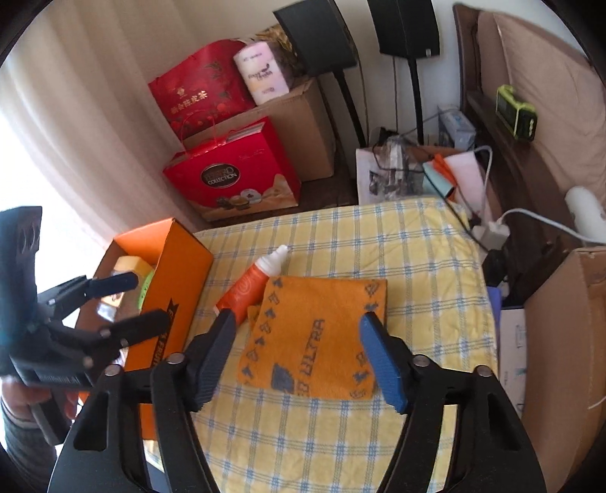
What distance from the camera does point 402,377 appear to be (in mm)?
65

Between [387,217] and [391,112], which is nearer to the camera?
[387,217]

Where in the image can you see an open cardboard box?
(564, 341)

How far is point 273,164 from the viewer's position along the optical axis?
49.6cm

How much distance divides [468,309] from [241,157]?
50.2 cm

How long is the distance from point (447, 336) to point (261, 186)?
50.4cm

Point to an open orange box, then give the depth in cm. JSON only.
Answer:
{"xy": [182, 273], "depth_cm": 26.7}

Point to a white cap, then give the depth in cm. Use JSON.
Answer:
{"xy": [269, 265], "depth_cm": 25.7}

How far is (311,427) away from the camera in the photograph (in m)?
0.169

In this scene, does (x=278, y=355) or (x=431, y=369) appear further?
(x=278, y=355)

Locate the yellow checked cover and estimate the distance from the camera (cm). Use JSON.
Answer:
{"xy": [303, 436], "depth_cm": 16.5}

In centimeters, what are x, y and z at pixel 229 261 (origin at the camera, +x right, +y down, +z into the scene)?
(-9.7, 1.4, 32.4)

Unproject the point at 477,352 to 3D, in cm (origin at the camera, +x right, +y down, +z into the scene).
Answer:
(16.5, 9.2, 15.2)

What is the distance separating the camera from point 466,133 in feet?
1.559

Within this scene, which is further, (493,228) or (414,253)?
(493,228)

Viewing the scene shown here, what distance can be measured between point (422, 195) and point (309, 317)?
15.29 inches

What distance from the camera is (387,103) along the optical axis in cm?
66.1

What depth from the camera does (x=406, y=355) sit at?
0.250ft

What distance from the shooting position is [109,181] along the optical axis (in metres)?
0.368

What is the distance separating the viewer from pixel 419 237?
243 mm

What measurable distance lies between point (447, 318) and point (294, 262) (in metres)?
0.187
